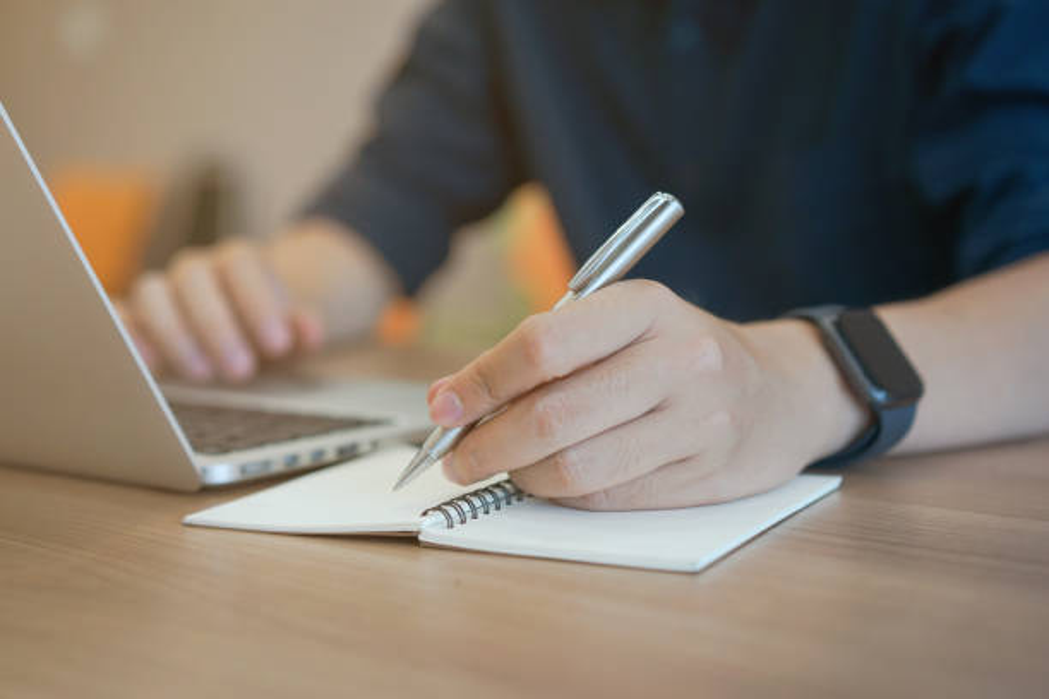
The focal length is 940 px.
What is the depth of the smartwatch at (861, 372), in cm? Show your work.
Edge pixels: (841, 305), (841, 468)
Actual size ≈ 9.2 cm
Apparent size = 468 − 305 = 163 px
Depth = focal length × actual size ÷ apparent size = 940 × 9.2 ÷ 163 = 53.1 cm
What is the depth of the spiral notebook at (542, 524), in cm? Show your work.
Edge pixels: (184, 520), (838, 479)
Actual size ≈ 29.8 cm
Apparent size = √((838 − 184)² + (520 − 479)²) = 655 px
Depth = focal length × actual size ÷ apparent size = 940 × 29.8 ÷ 655 = 42.8 cm
